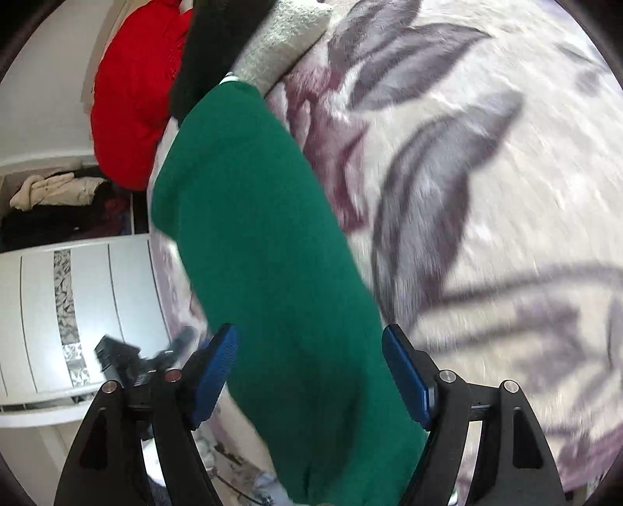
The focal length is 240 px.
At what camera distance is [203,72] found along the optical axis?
26.9 cm

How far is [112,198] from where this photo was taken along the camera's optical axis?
55.95 inches

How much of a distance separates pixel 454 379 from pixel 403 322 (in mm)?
130

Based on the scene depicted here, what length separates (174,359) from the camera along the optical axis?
291mm

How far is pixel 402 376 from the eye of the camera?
0.091m

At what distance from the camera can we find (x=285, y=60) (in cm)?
25.5

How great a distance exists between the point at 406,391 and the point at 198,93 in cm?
46.3

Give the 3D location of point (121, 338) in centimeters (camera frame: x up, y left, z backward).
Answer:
(-48.2, 119.7, -111.4)

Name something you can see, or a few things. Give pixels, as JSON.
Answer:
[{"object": "floral blanket", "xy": [487, 187]}, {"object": "green sweater", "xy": [273, 241]}]

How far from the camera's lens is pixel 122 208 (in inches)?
57.82

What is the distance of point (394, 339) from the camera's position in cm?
10.3

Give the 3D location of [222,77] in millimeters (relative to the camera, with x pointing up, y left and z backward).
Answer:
(306, 142, -284)

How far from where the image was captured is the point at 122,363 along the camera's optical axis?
0.281 m
